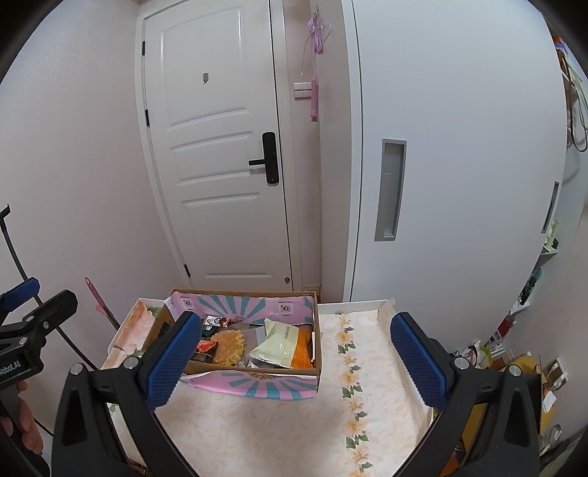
(1) Work out how far the white sliding cabinet at [441, 165] is from the camera's viewpoint. Tell me briefly.
Solution: 33.3 cm from the camera.
(2) Judging by depth only, is the surface at [222, 420] nearer to the viewer than the surface at [164, 279]?
Solution: Yes.
(3) How far do you reckon the pale green bag at [278, 341] is from the round yellow waffle pack at [230, 341]? Tell me briefly.
Solution: 10.9 cm or so.
(4) Find the depth of the round yellow waffle pack at [230, 341]. Tell me briefly.
Solution: Depth: 39.4 cm.
(5) Figure out whether the orange pack at [303, 349] or the surface at [226, 135] is nearer the camera. Tell me briefly.
Solution: Should be the orange pack at [303, 349].
(6) I want to know how far the pale green bag at [278, 341] is from the camera. Tell me briefly.
Solution: 34.8 cm, roughly.
(7) How far away does the surface at [252, 247] sit from the point where this was shot? Tell me briefly.
Solution: 136.4 cm.
(8) How far off is the floral-cloth table at [265, 433] from the white sliding cabinet at [441, 165]? Tell me briefly.
Solution: Approximately 55.9 cm.
